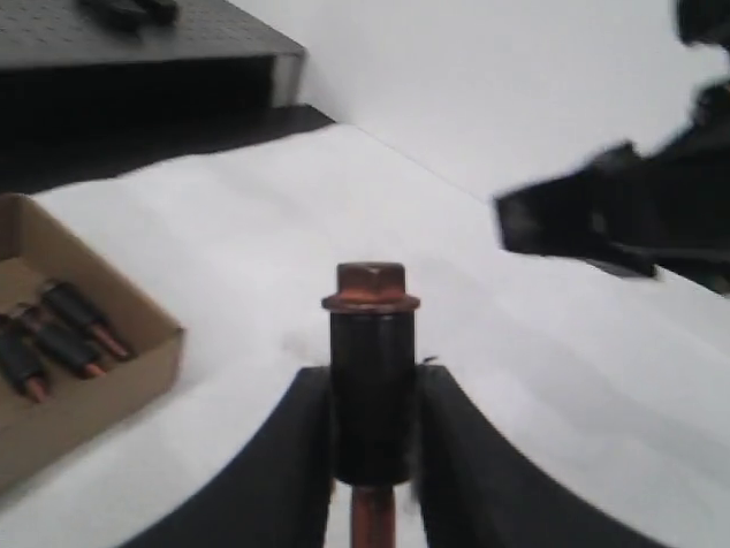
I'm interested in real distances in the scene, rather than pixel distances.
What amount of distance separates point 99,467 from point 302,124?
53.2cm

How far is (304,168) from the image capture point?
0.620 metres

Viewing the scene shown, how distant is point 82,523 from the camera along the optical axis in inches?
10.84

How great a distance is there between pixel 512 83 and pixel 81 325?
477 mm

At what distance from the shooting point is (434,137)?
0.687 meters

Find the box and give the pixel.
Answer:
(136, 356)

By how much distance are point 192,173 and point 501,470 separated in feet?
1.682

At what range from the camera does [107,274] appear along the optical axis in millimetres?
362

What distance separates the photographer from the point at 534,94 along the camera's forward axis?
593 millimetres

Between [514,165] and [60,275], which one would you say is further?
[514,165]

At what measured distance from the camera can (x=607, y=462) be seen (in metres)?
0.431

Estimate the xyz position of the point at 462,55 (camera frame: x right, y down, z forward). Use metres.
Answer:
(0.109, -0.244, 0.628)

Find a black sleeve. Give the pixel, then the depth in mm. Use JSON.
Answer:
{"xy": [371, 356], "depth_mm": 107}

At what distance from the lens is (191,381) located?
1.179 feet

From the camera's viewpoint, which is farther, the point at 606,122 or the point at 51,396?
the point at 606,122

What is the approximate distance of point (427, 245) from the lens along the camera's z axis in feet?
1.890

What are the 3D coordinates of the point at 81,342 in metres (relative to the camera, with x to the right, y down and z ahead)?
(-0.170, 0.041, 0.346)

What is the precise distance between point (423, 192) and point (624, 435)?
13.16 inches

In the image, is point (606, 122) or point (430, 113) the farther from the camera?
point (430, 113)
